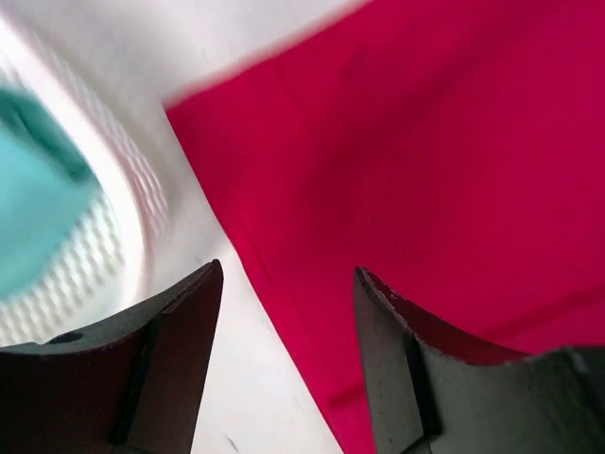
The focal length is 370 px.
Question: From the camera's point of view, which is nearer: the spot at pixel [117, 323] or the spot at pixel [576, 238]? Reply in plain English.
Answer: Of the two, the spot at pixel [117, 323] and the spot at pixel [576, 238], the one nearest the camera is the spot at pixel [117, 323].

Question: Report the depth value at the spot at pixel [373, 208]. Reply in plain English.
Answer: In camera coordinates, the spot at pixel [373, 208] has a depth of 0.228 m.

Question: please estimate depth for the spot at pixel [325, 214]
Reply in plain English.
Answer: Relative to the camera, the spot at pixel [325, 214] sits at a depth of 0.231 m.

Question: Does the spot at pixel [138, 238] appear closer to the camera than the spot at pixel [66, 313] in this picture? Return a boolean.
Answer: true

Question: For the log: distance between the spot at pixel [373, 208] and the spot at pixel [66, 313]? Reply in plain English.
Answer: The straight-line distance between the spot at pixel [373, 208] and the spot at pixel [66, 313] is 0.217 m.

